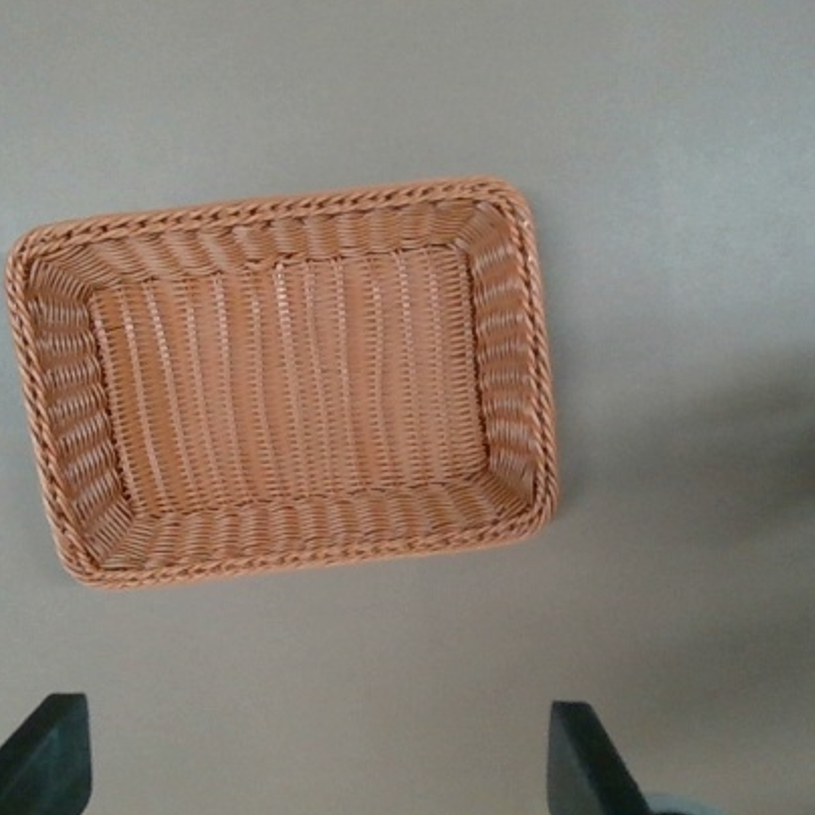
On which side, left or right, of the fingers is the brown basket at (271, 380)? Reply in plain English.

Aligning the TCP with the brown basket at (271, 380) requires a shift to the left.

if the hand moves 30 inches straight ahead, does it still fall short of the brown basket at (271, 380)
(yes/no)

no

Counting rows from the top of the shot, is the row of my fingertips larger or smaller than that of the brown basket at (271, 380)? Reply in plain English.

The row number is larger for the fingertips.

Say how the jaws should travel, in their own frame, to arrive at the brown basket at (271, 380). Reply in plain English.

In the end effector's own frame, reaching the brown basket at (271, 380) takes a move of 2.5 inches left, 3.0 inches up and 16.7 inches forward.

